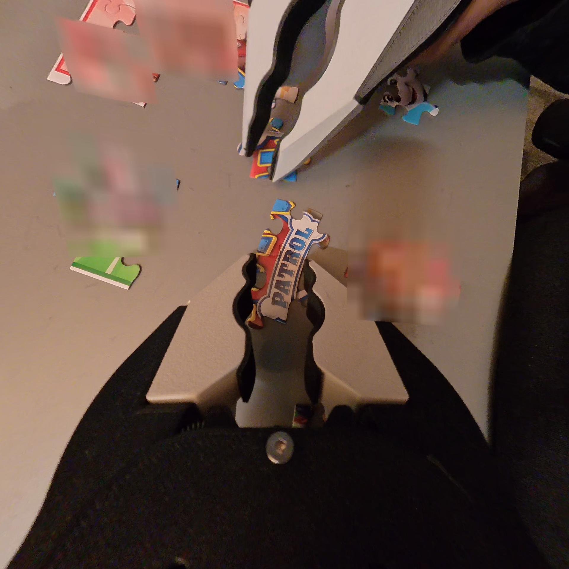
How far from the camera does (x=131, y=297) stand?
0.469 ft

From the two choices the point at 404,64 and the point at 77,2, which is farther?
the point at 77,2

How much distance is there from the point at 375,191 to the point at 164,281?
6.11 inches

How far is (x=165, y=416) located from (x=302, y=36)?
0.182 meters

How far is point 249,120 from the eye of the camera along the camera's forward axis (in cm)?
13.7

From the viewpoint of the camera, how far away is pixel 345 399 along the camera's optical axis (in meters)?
0.067

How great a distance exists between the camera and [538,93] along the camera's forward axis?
10.28 inches

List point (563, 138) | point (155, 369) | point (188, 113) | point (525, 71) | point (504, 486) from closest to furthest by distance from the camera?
1. point (155, 369)
2. point (504, 486)
3. point (188, 113)
4. point (525, 71)
5. point (563, 138)

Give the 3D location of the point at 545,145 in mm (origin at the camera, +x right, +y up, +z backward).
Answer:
(301, 160, -275)

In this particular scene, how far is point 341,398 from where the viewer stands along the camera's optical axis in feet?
0.221

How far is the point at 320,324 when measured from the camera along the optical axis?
0.326ft

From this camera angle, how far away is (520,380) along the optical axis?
136mm

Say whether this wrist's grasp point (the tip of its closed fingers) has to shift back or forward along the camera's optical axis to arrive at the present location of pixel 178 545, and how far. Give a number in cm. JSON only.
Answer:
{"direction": "back", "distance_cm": 11.4}

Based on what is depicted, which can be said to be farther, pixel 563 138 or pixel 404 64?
pixel 563 138

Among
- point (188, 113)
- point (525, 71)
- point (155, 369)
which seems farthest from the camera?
point (525, 71)

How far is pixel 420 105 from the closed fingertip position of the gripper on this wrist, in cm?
16.8

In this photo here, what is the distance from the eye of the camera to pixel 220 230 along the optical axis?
0.511ft

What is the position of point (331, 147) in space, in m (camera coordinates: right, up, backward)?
(0.034, 0.100, -0.174)

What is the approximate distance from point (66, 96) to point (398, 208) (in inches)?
9.48

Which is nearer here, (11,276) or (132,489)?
(132,489)

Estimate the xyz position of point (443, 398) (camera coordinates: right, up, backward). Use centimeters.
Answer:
(4.2, -3.0, -6.4)

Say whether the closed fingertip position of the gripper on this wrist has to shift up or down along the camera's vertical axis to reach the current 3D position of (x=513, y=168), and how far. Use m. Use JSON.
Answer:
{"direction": "up", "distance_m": 0.075}

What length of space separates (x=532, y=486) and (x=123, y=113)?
0.321 m

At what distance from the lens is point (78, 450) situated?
0.174 feet

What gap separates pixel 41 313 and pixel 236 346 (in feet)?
0.449

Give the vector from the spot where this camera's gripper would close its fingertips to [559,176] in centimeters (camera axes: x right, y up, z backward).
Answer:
(20.8, 6.7, -2.8)

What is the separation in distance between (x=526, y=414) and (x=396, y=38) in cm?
19.0
